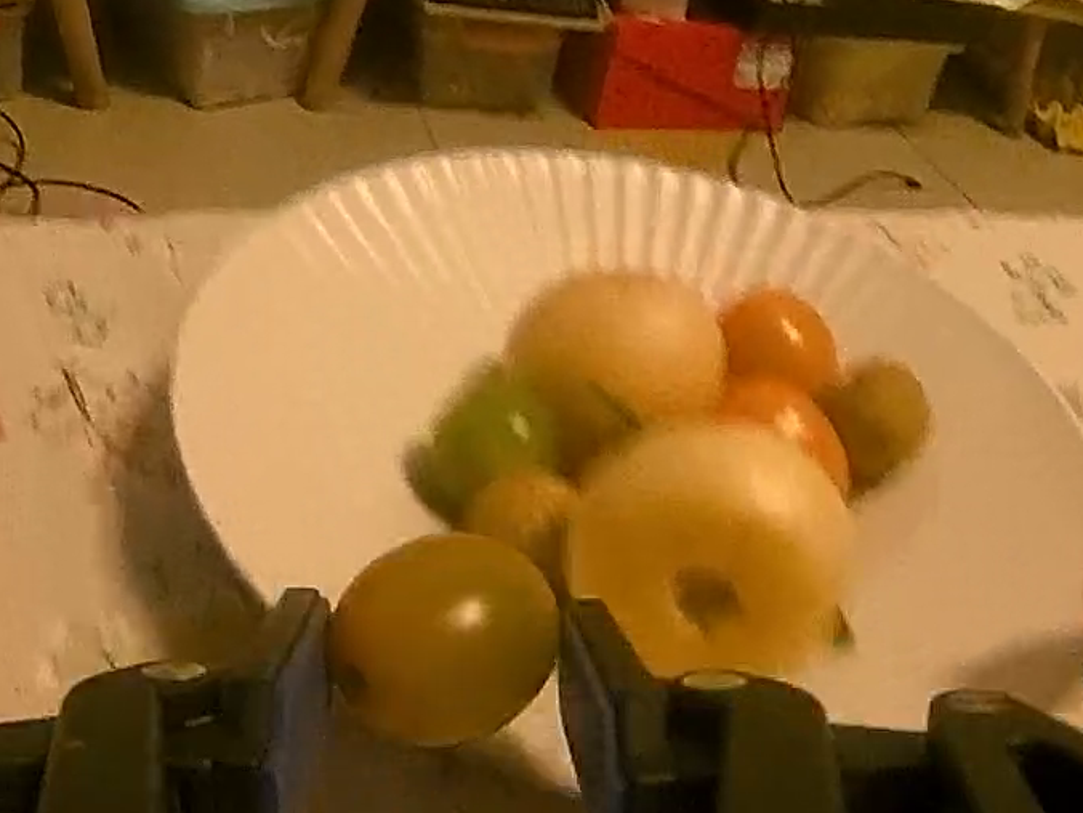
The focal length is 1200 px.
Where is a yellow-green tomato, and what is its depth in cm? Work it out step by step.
Location: (447, 637)
Edges: (445, 534), (445, 744)
Apparent size = 744 − 534 = 210 px
Actual size ≈ 2.7 cm
Distance from the camera = focal length × actual size ÷ apparent size = 1200 × 2.7 ÷ 210 = 15.4 cm
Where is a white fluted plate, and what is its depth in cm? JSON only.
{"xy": [340, 326], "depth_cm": 28.3}
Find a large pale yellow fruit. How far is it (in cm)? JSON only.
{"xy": [715, 542], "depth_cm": 19.4}
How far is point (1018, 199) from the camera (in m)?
1.258
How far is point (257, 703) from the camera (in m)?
0.110
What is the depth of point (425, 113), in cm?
120.8
